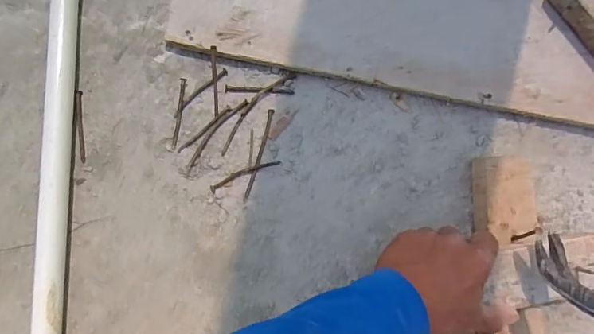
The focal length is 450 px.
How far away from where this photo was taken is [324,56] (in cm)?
49.0

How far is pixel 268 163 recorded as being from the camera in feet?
1.59

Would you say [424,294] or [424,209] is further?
[424,209]

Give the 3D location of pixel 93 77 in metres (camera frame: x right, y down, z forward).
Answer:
(-0.217, -0.095, 0.481)

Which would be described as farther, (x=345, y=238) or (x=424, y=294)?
(x=345, y=238)

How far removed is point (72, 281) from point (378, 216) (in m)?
0.32

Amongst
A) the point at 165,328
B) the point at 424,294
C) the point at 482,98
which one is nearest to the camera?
the point at 424,294

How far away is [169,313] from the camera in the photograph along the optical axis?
1.487 feet

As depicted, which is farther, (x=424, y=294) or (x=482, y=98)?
(x=482, y=98)

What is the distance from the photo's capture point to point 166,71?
1.603 feet

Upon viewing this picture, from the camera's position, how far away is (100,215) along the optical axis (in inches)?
18.26

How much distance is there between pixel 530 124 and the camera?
0.52 metres

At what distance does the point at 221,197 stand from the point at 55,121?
0.18 m

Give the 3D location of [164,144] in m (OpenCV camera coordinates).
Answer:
(-0.140, -0.024, 0.477)

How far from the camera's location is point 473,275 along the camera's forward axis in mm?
370

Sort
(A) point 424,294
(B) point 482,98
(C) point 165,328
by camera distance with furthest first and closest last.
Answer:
1. (B) point 482,98
2. (C) point 165,328
3. (A) point 424,294

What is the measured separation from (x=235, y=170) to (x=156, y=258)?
12.1 cm

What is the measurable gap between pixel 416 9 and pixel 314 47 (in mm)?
126

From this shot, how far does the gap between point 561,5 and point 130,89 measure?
485mm

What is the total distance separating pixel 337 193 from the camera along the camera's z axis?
1.596ft

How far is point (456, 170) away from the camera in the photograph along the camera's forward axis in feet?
1.64

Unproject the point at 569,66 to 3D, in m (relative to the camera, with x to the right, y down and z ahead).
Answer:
(0.310, -0.115, 0.514)

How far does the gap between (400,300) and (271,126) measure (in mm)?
234
